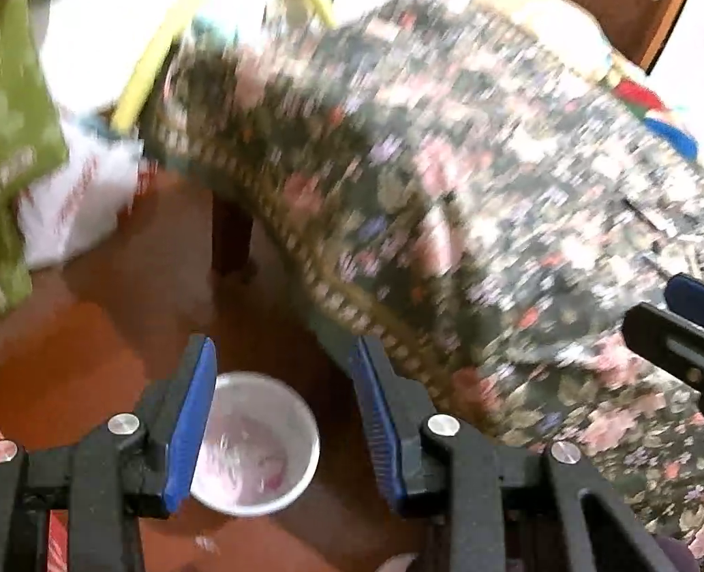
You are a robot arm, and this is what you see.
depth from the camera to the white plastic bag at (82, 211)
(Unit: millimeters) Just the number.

689

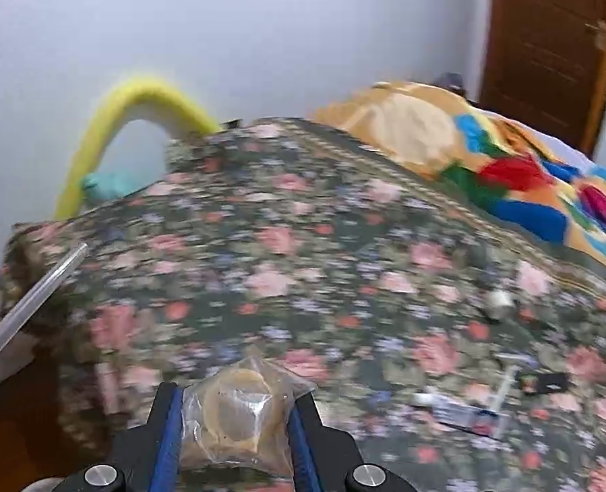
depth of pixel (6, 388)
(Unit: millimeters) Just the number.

831

